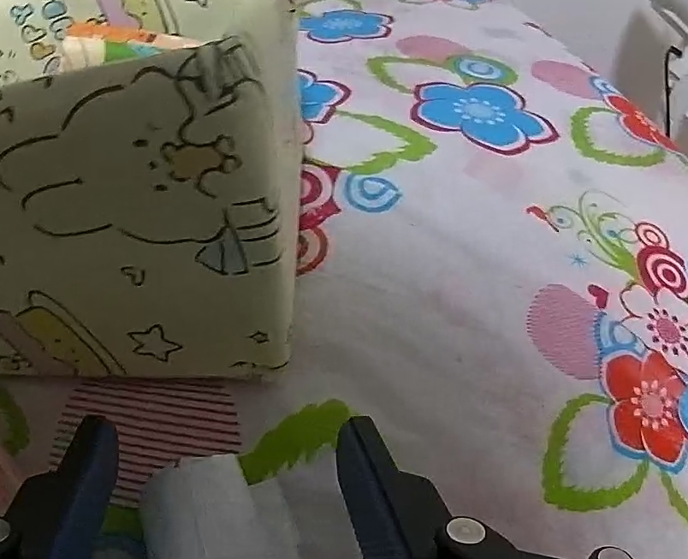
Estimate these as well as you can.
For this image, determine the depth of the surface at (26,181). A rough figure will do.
Estimated at 9 centimeters.
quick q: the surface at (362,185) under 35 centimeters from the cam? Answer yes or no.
Yes
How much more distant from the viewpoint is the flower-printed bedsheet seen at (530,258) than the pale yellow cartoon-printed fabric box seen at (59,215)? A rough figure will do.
Roughly 9 centimeters.
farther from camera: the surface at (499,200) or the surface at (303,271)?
The surface at (499,200) is more distant.
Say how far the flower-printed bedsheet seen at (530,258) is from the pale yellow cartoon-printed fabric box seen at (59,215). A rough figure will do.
Somewhere around 16 centimeters.
